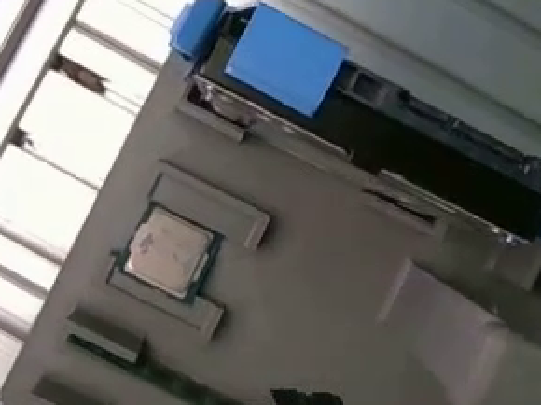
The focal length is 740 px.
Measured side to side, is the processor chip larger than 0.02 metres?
Yes.
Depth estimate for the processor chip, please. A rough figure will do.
0.33 metres.
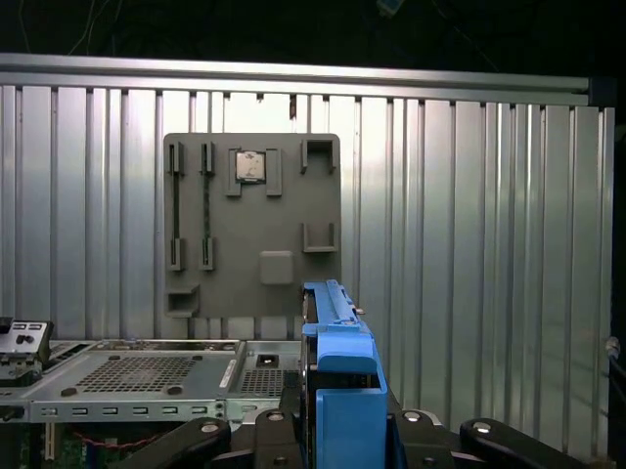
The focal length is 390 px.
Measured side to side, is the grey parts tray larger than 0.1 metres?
Yes.
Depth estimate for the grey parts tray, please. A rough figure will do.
0.45 metres.
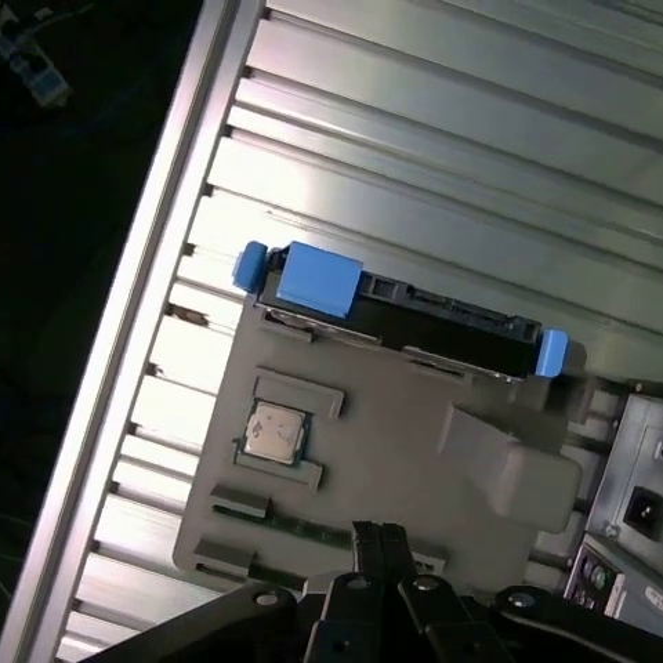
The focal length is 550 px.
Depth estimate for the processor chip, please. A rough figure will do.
0.33 metres.
